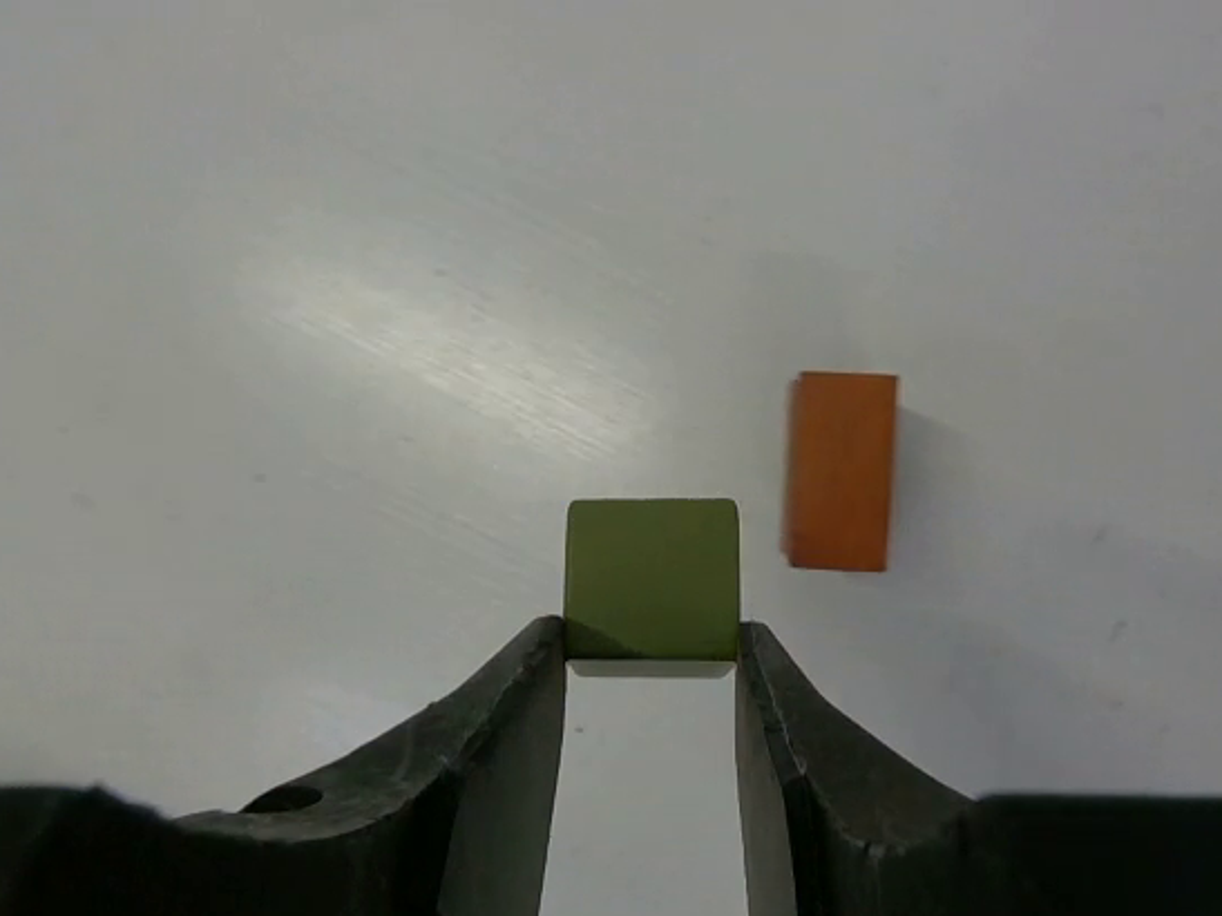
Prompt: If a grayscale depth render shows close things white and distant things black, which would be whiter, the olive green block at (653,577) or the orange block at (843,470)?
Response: the olive green block

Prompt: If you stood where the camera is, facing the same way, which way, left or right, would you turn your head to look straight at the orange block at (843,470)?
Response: right

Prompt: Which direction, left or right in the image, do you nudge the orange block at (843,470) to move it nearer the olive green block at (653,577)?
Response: left

